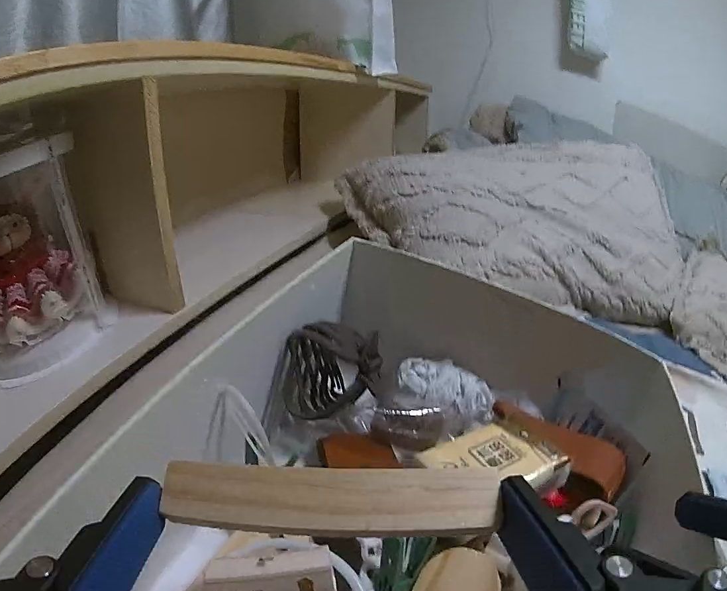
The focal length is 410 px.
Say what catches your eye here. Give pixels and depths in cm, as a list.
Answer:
- wooden block (330,495): 10.1 cm
- wooden shelf (118,65): 25.4 cm

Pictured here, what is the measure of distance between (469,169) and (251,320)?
524 millimetres

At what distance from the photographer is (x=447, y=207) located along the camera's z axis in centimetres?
51.7

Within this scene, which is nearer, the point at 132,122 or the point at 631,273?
the point at 132,122

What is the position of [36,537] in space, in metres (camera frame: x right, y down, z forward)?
(-0.105, 0.072, 0.081)

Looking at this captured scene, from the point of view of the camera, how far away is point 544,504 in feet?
0.28

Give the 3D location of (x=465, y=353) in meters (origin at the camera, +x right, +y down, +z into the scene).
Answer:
(0.080, 0.043, 0.307)

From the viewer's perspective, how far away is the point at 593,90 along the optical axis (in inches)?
37.28

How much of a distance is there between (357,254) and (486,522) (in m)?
0.24

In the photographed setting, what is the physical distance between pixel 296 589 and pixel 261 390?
11.9cm

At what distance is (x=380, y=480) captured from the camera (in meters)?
0.10

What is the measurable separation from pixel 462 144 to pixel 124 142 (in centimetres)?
64.2

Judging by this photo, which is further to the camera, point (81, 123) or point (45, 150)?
point (81, 123)

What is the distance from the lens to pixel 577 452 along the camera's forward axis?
223 millimetres

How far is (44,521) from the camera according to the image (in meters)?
0.09

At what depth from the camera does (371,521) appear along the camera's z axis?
0.10 metres

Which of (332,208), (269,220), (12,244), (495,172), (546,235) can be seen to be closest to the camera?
(12,244)

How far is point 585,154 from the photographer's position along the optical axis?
0.67m
